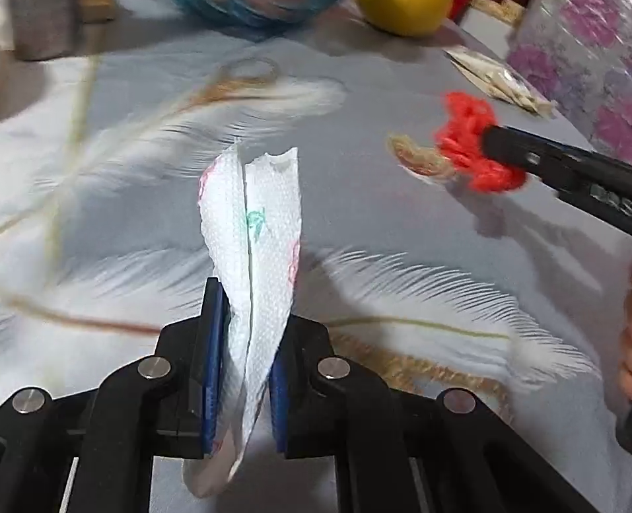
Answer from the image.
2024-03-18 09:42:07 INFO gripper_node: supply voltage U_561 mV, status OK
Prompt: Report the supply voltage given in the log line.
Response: U_561 mV

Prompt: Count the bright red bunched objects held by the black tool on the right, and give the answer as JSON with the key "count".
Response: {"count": 1}

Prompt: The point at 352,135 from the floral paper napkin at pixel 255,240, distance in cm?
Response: Approx. 20.2 centimetres

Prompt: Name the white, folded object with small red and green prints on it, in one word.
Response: Napkin

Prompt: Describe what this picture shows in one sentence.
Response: A black gripper holds a folded white paper napkin upright over a grey tablecloth with a feather pattern, while another black tool grips something red and bunched at the right.

